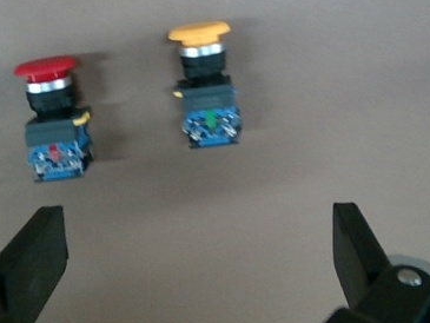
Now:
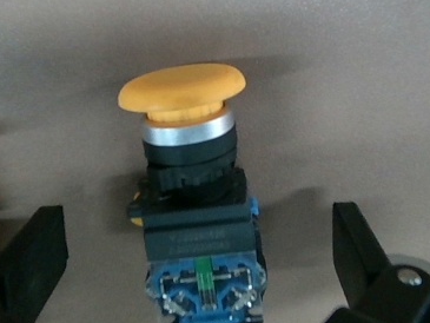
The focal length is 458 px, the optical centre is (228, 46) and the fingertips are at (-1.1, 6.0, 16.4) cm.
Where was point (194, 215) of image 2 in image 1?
[204, 90]
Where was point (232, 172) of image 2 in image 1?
[223, 73]
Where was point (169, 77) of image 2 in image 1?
[191, 25]
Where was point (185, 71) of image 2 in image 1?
[199, 23]
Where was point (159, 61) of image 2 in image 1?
[186, 19]
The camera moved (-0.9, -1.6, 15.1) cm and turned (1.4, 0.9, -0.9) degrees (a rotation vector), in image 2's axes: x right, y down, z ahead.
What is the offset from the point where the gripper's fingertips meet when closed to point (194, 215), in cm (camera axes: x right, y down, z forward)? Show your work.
Match in image 1: (204, 90)
Lens distortion: small
Corrected for the turn = (204, 90) rotated by (-1.4, -0.9, 0.9) degrees = (196, 101)
Parallax in y = 101 - 215 = -114 px
Pixels from centre = 101 - 46 = 55 px
Depth = (focal length * move down - pixels from centre * move ahead) / parallax = (458 * (-1.6) - 55 * 15.1) / (-114) = (-732.8 - 830.5) / (-114) = -1563.3 / (-114) = 13.7 cm
Right of the camera = (x - centre x) * depth / focal length = (194 - 228) * 13.7 / 458 = -1.0 cm
Down from the camera = (y - centre y) * depth / focal length = (215 - 46) * 13.7 / 458 = 5.1 cm
From the fingertips = (right, down, depth) - fingertips = (-1.0, 5.1, 13.7) - (-1.1, 6.0, 16.4) = (0.1, -0.9, -2.7) cm
Between the fingers? maybe
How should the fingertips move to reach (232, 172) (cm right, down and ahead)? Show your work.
Match in image 1: (223, 73)
Lens distortion: small
Corrected for the turn = (223, 73) rotated by (-1.4, -0.9, 0.9) degrees = (215, 84)
Parallax in y = 84 - 172 = -88 px
Pixels from centre = 84 - 46 = 38 px
Depth = (focal length * move down - pixels from centre * move ahead) / parallax = (458 * (-1.6) - 38 * 15.1) / (-88) = (-732.8 - 573.8) / (-88) = -1306.6 / (-88) = 14.8 cm
Right of the camera = (x - centre x) * depth / focal length = (232 - 228) * 14.8 / 458 = 0.1 cm
Down from the camera = (y - centre y) * depth / focal length = (172 - 46) * 14.8 / 458 = 4.1 cm
From the fingertips = (right, down, depth) - fingertips = (0.1, 4.1, 14.8) - (-1.1, 6.0, 16.4) = (1.2, -1.9, -1.6) cm
Between the fingers? no
